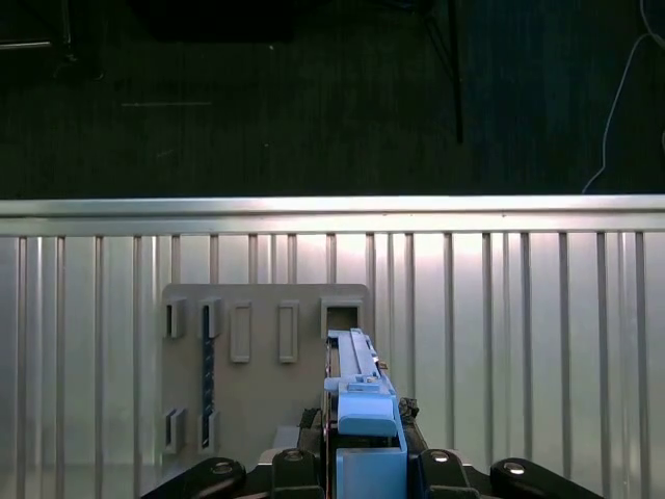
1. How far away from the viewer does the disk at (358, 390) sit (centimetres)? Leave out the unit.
14.9
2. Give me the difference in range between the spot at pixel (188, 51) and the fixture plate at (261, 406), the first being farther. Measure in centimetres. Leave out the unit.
81.7
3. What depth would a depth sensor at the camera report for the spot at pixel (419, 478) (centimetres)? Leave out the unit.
11.2
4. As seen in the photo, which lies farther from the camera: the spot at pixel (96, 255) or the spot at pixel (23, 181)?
spot at pixel (23, 181)
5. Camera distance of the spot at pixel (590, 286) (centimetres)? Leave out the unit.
42.1
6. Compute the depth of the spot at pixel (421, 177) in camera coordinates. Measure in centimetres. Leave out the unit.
122.2
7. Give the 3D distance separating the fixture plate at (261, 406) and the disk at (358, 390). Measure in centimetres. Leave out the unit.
28.8
